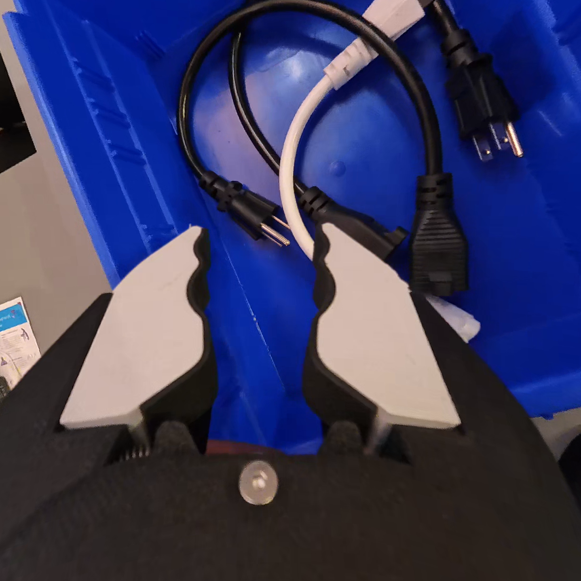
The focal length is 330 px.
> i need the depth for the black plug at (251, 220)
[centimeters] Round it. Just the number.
20
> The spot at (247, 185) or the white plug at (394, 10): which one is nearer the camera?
white plug at (394, 10)
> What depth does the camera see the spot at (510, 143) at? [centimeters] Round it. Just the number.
17
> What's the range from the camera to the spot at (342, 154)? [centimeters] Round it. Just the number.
20
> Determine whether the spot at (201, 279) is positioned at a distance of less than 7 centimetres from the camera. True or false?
False
